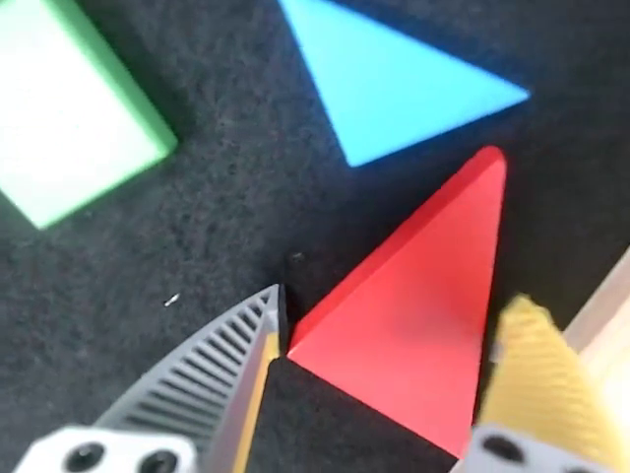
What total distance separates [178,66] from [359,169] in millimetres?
41

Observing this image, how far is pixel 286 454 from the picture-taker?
0.148 m

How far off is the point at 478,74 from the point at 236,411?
0.252ft

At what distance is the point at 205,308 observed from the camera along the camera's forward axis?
0.382 feet

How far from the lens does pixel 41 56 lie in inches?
3.01

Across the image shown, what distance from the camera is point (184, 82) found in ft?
0.286

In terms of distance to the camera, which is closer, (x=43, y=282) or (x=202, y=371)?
(x=202, y=371)

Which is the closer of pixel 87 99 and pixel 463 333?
pixel 87 99

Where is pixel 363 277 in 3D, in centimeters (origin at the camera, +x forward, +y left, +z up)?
(9.9, -1.3, -1.0)

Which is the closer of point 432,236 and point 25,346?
point 432,236

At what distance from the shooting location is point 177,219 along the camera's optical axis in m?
0.103

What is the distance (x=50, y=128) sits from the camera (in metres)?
0.083

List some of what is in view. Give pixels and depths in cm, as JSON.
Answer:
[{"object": "light blue triangle", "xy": [395, 75], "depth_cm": 7.6}, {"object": "red triangle", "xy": [422, 257], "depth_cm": 9.4}]

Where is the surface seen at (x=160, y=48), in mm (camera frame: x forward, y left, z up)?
(84, 27, 34)

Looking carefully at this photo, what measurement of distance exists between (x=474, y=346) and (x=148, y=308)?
0.082 metres

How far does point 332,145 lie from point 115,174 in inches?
1.70

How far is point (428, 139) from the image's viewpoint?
0.298ft

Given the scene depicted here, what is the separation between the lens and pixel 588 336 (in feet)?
0.360
